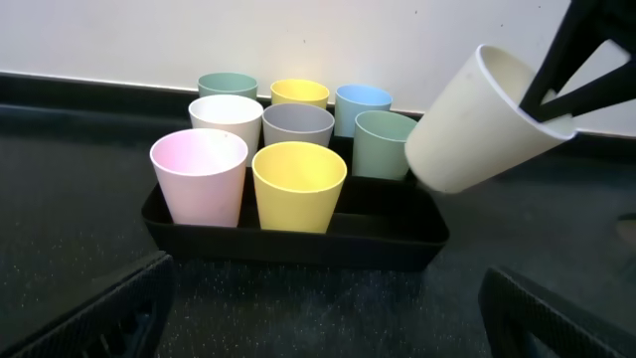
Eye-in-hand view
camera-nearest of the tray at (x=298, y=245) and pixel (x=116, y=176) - The tray at (x=298, y=245).
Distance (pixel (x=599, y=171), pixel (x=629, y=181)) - 3.8 cm.
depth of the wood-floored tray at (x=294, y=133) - Not found.
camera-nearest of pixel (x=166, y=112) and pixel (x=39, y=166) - Pixel (x=39, y=166).
